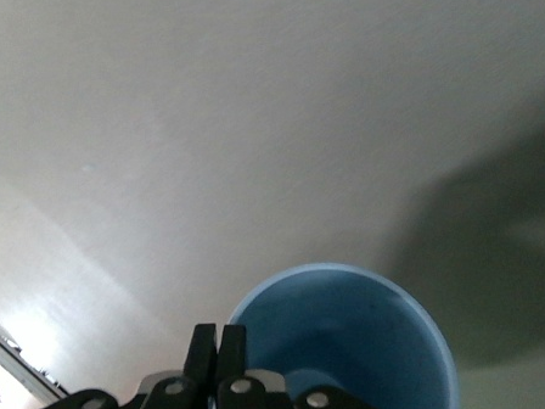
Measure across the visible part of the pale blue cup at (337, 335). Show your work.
True span: about 7.3 cm
Opposite edges: (238, 305), (456, 372)
Apparent span = sqrt((456 - 238)^2 + (372 - 305)^2) = 228 px
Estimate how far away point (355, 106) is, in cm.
18.8
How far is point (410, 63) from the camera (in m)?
0.165
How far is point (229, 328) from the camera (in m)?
0.157
